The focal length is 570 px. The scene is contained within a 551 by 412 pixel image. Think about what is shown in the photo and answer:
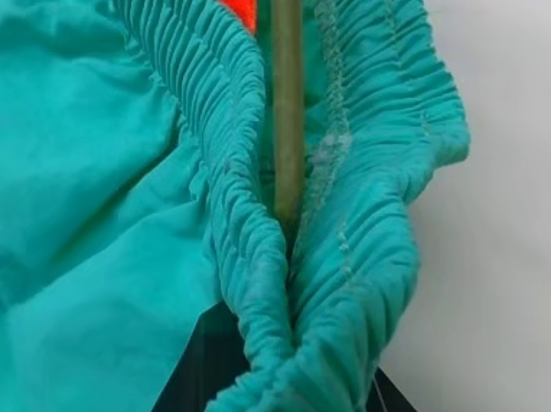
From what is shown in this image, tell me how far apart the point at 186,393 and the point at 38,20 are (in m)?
0.12

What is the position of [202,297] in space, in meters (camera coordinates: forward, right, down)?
(0.097, -0.013, 0.016)

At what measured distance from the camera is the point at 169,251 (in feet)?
0.35

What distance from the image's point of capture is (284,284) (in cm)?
6.7

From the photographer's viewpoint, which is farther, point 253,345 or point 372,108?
point 372,108

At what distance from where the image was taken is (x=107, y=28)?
146mm

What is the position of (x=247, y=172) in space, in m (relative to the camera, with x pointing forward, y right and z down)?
(0.084, -0.004, -0.005)

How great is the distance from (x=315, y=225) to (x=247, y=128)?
2.4 centimetres

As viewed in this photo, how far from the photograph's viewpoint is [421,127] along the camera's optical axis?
0.10 m

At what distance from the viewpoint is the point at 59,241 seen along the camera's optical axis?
121mm

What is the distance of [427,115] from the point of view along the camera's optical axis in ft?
0.33

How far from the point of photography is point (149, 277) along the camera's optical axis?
3.99 inches

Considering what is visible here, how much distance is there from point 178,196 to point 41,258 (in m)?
0.04

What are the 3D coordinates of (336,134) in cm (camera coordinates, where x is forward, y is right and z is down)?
(10.2, 1.0, -1.2)

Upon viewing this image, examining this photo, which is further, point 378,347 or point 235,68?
point 235,68

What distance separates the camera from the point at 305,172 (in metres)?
0.09

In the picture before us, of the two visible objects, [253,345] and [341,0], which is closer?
[253,345]

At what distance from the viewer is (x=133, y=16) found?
12.8 centimetres

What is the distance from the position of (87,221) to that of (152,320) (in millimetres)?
36

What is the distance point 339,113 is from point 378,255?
0.05 m
